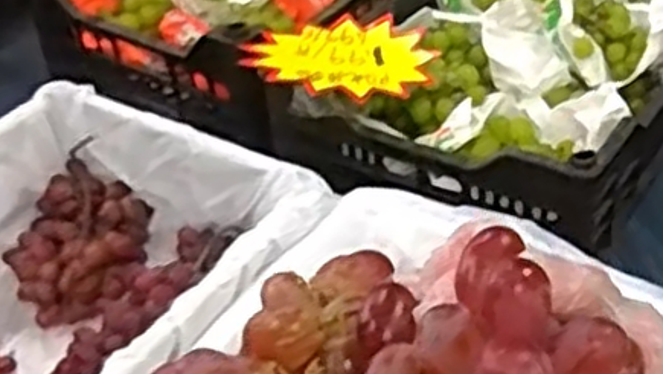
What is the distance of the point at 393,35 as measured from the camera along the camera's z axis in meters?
0.986

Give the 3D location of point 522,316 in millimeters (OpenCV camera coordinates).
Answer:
(46, 31, 232)

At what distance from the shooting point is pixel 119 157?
3.121ft

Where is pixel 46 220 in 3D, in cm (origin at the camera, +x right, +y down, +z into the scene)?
(-24.7, 3.1, 92.1)

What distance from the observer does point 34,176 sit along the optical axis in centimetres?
93.4

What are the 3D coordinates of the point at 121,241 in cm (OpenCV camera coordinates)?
(-17.8, 4.8, 88.9)

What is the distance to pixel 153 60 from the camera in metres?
1.131

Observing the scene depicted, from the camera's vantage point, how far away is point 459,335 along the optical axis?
0.242m

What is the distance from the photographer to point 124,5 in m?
1.157

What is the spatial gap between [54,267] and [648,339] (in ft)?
2.296

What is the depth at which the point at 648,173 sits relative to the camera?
98.5cm

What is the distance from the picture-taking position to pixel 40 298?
872 millimetres

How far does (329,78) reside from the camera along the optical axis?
0.931 metres
